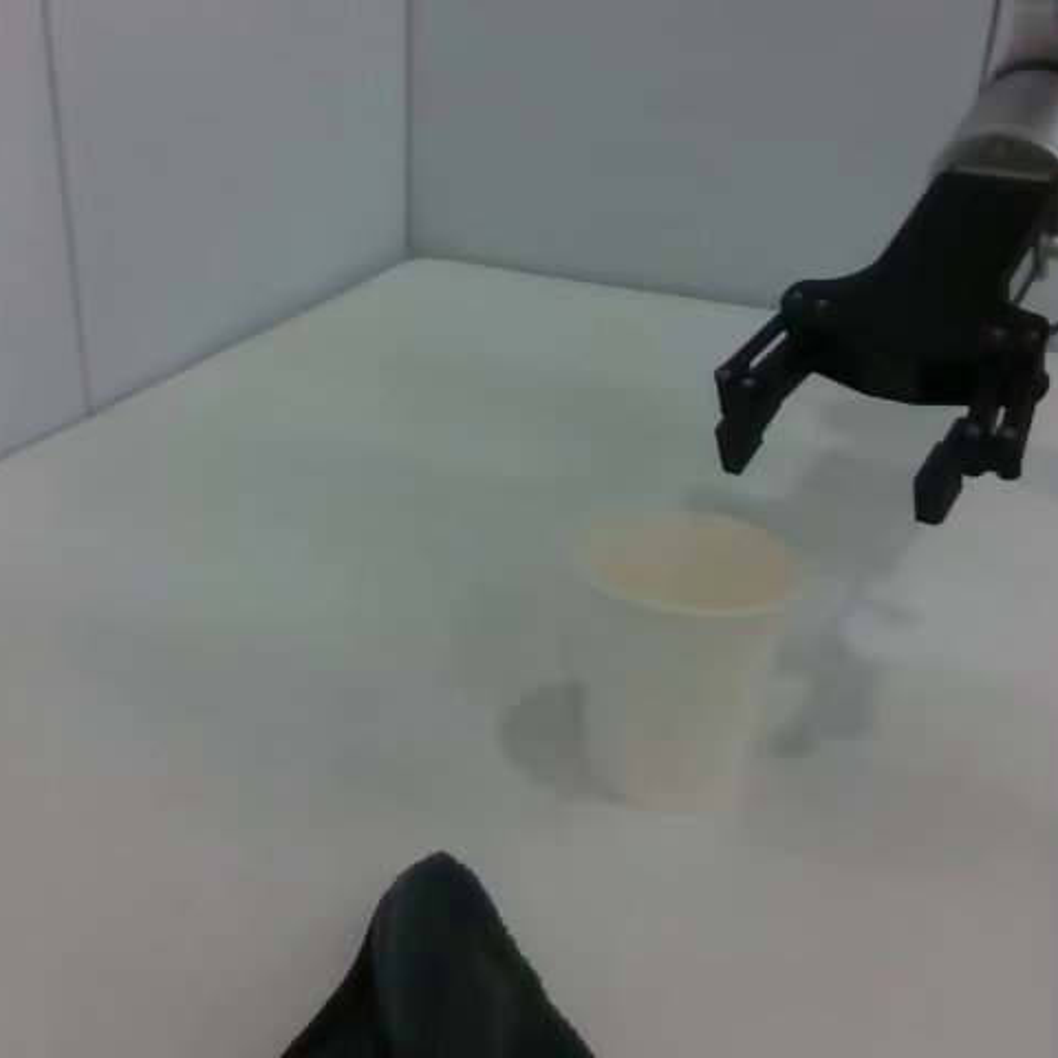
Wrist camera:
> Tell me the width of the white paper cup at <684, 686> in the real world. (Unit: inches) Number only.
2.4
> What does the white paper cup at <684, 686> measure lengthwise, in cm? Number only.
9.7
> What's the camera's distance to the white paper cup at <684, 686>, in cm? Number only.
41.7
